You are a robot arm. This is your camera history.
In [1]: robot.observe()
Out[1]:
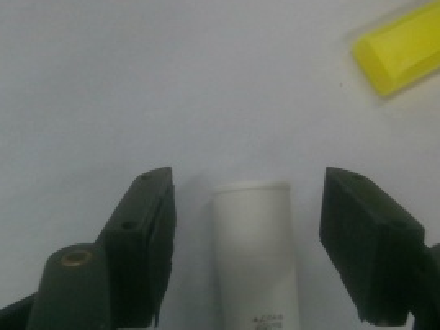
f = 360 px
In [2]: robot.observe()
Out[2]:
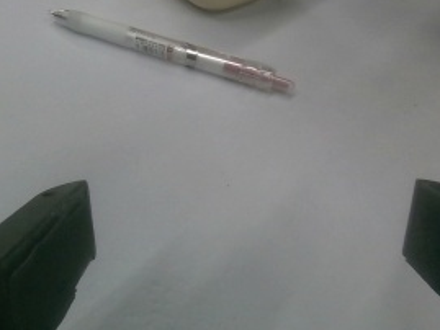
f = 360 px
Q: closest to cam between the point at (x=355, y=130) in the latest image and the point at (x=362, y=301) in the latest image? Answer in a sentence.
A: Of the point at (x=362, y=301) in the latest image and the point at (x=355, y=130) in the latest image, the one nearer the lens is the point at (x=362, y=301) in the latest image.
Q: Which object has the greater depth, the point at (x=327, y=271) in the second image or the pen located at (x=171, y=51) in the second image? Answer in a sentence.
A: Of the two, the point at (x=327, y=271) in the second image and the pen located at (x=171, y=51) in the second image, the farther is the pen located at (x=171, y=51) in the second image.
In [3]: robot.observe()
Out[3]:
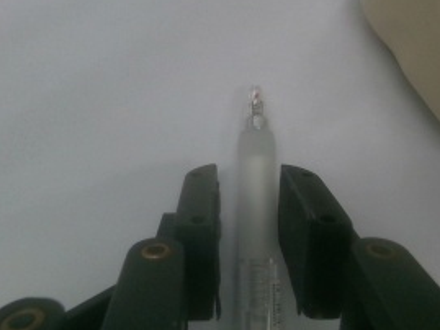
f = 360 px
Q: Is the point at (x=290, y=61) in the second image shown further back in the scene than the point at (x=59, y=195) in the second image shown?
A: yes
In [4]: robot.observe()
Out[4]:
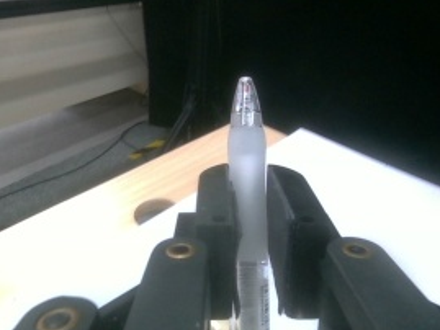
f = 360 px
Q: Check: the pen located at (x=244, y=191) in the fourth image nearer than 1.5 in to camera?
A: no
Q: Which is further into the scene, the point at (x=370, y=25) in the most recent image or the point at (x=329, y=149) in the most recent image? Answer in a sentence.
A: Measured from the camera, the farther of the point at (x=370, y=25) in the most recent image and the point at (x=329, y=149) in the most recent image is the point at (x=370, y=25) in the most recent image.
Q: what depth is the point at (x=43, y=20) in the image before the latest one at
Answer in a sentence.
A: Relative to the camera, the point at (x=43, y=20) in the image before the latest one sits at a depth of 4.9 in.
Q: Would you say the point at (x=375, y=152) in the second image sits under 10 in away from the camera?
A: yes
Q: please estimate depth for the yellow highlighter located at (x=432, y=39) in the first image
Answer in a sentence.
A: In camera coordinates, the yellow highlighter located at (x=432, y=39) in the first image has a depth of 5.3 in.
